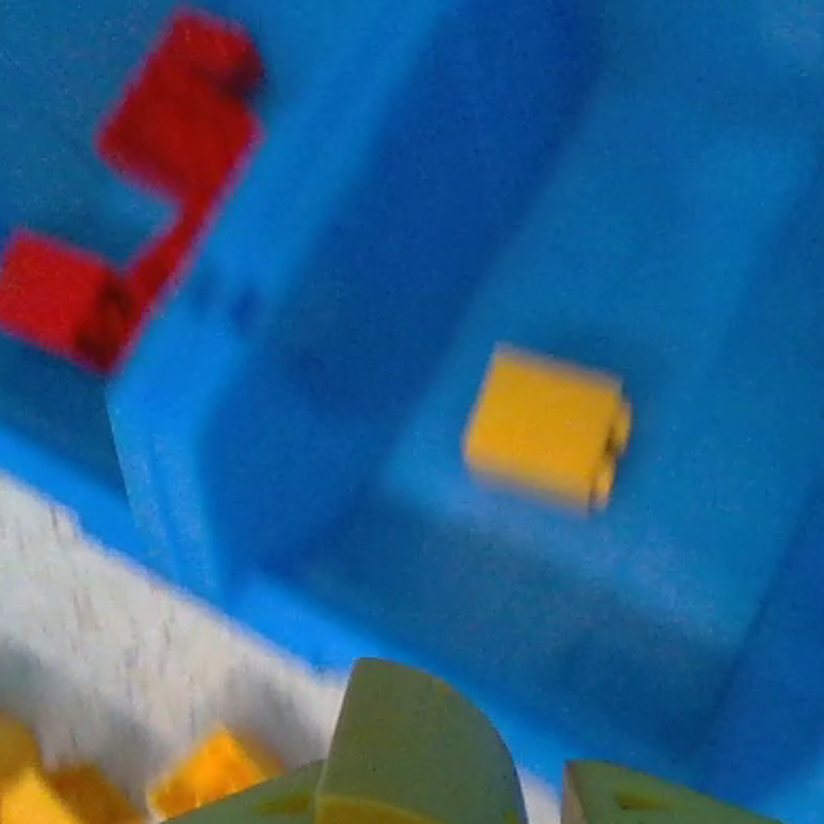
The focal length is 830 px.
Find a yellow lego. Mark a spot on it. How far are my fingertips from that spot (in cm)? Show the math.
Where the fingertips would meet: pixel (460, 803), depth: about 9.3 cm
Yellow lego: pixel (551, 426), depth: about 23.5 cm
Forward = object depth - fingertip depth = 23.5 - 9.3 = 14.2 cm
Right of the fingertips: about 2.8 cm
Down from the fingertips: about -5.5 cm
Straight-line distance = sqrt(forward^2 + right^2 + down^2) = sqrt(14.2^2 + 2.8^2 + (-5.5)^2) = 15.5 cm
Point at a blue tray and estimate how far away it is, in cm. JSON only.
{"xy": [808, 209], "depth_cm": 26.8}
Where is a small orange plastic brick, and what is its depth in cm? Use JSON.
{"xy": [62, 814], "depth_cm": 23.9}
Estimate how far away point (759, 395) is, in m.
0.259
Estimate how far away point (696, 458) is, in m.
0.258
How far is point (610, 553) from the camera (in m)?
0.257
